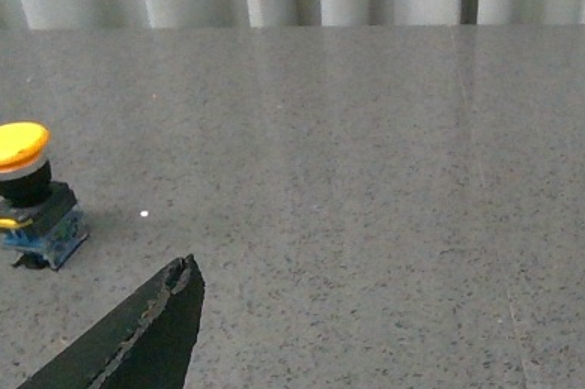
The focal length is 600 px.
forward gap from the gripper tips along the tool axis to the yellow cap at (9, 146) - 18 centimeters.
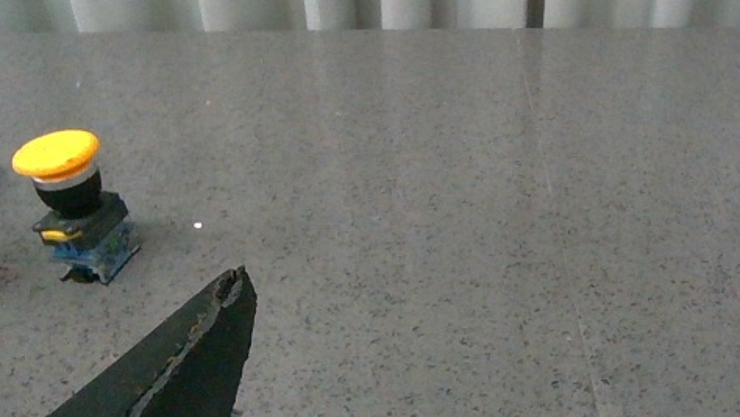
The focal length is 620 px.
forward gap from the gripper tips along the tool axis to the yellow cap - 18 centimeters.
